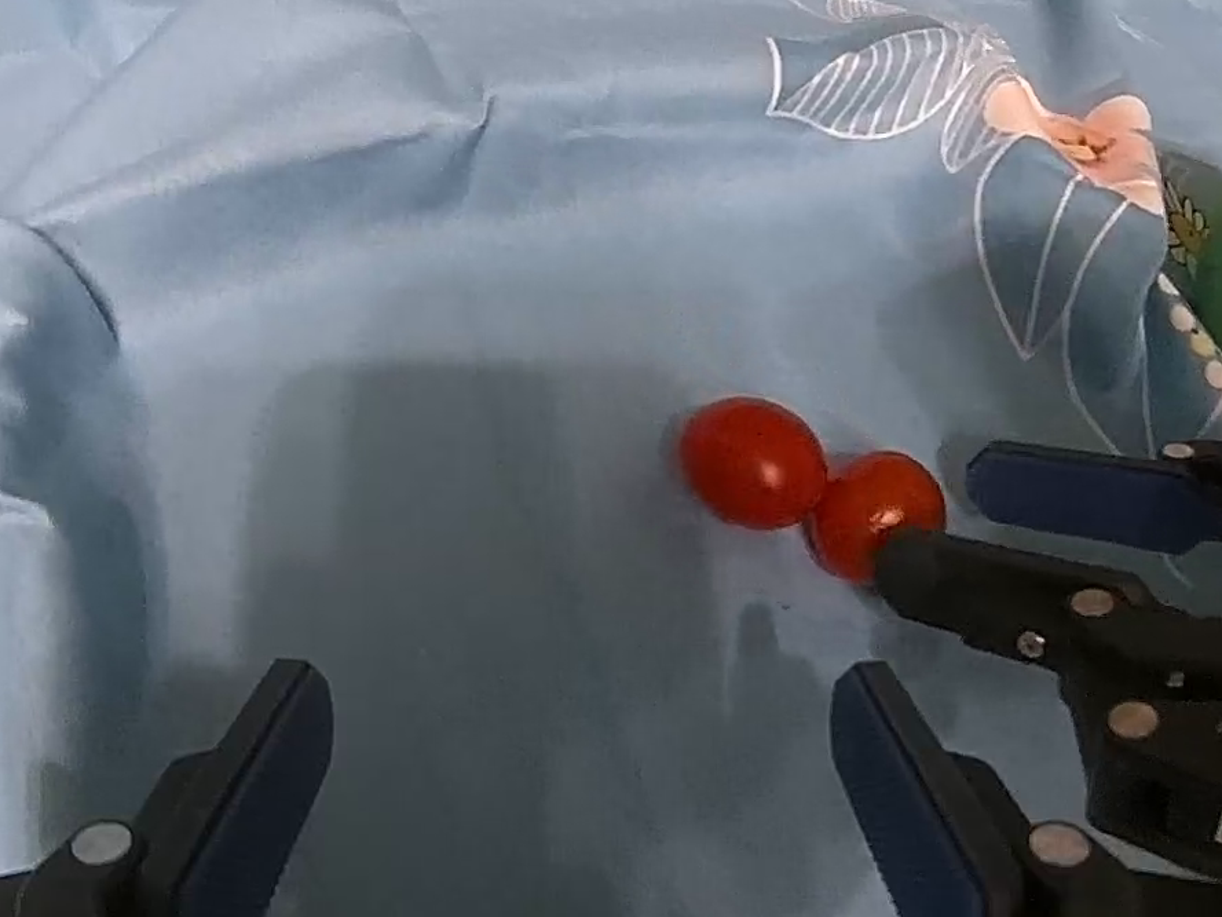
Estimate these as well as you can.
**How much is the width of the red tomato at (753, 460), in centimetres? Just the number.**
3.1

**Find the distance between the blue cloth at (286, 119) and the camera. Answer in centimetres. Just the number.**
17.6

